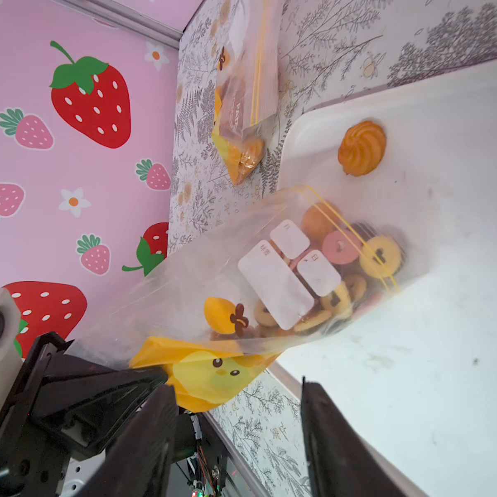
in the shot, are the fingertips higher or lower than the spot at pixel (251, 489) Higher
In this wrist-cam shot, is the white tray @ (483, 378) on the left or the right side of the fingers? Right
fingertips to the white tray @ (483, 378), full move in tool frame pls Right by 14.8 cm, down by 5.5 cm, forward by 5.5 cm
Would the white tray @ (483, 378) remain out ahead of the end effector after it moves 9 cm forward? No
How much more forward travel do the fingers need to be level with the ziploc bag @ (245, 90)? 23.4 cm
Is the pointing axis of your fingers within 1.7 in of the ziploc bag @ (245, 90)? No
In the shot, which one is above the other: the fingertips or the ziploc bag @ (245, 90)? The ziploc bag @ (245, 90)
